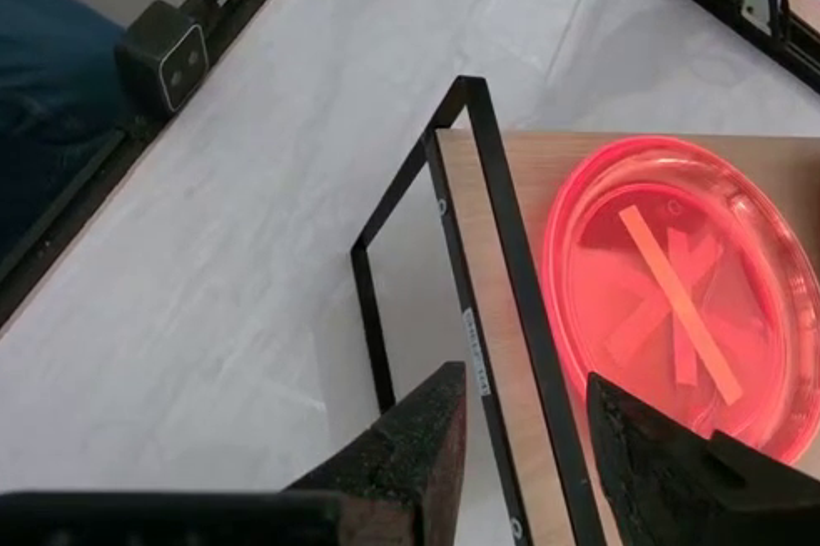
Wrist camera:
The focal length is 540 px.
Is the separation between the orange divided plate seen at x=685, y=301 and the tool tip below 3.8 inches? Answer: no
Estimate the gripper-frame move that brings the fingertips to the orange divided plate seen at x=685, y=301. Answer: right 3.5 inches, down 1.4 inches and forward 5.2 inches
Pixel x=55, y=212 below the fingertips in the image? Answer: no
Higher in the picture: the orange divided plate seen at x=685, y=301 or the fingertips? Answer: the orange divided plate seen at x=685, y=301
